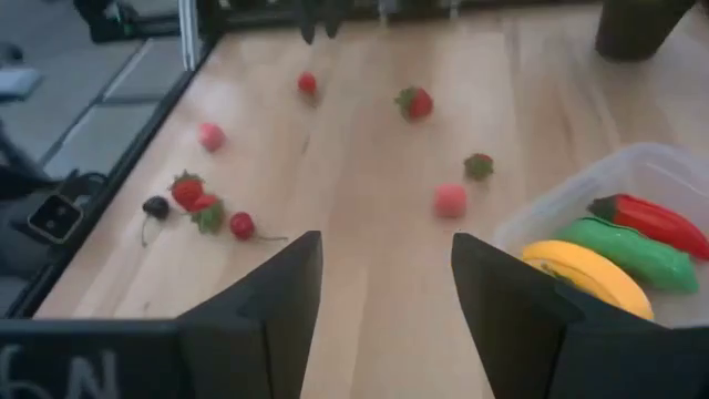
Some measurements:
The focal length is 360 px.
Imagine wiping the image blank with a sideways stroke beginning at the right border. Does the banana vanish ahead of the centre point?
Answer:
Yes.
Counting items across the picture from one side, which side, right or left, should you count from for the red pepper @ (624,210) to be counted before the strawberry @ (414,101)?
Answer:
Right.
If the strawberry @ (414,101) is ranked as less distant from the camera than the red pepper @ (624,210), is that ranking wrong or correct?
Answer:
Wrong.
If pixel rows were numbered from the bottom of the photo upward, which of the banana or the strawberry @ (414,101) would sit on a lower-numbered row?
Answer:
The banana.
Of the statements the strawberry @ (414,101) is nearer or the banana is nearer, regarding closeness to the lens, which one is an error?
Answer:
The strawberry is nearer.
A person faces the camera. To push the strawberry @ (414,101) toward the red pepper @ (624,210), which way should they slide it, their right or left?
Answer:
Left.
